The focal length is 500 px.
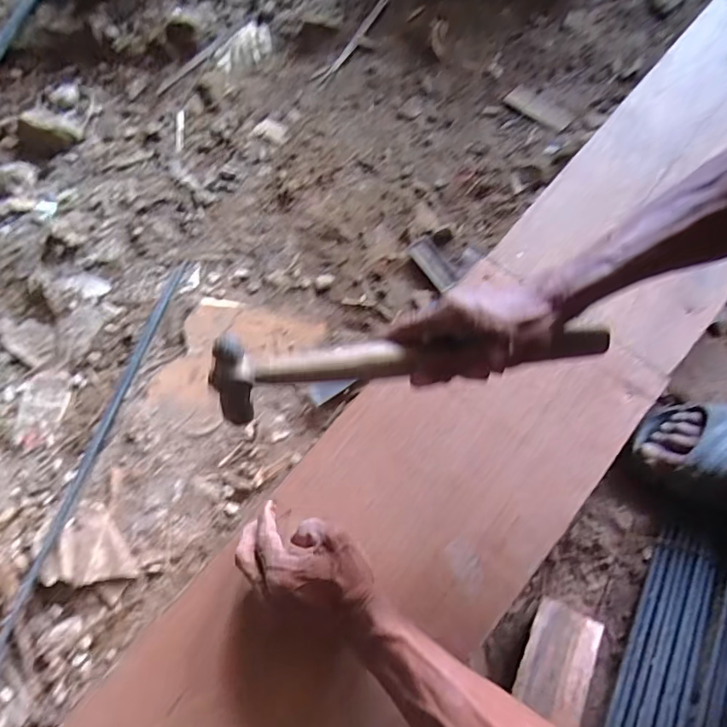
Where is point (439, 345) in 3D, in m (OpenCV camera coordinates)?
(0.058, -0.014, 0.379)

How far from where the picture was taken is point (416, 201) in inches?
28.84

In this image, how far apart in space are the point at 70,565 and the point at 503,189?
2.470 feet

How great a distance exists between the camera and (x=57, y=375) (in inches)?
26.65

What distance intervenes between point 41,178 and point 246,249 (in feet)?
1.231

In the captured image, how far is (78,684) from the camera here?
551 millimetres

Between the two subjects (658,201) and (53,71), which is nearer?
(658,201)

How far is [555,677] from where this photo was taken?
463 millimetres

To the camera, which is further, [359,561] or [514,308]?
[359,561]

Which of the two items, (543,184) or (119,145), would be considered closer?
(543,184)

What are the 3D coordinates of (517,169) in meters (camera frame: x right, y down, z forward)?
(0.226, -0.284, 0.727)

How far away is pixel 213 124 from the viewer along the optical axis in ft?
2.647

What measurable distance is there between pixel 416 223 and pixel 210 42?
1.672ft

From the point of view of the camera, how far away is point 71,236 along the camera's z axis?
74.2 cm

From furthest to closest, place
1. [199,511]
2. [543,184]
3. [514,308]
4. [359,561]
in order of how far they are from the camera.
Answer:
[543,184], [199,511], [359,561], [514,308]

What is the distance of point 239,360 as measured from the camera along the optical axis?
0.354 metres

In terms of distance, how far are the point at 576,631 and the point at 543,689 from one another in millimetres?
61

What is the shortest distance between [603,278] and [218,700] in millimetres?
476

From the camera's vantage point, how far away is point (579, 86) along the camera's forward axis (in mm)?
760

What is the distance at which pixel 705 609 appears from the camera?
500 mm

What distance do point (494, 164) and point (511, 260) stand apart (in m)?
0.243

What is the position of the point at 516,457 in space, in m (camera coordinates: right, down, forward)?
(0.154, 0.095, 0.498)

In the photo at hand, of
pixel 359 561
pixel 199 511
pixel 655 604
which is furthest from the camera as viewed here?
pixel 199 511
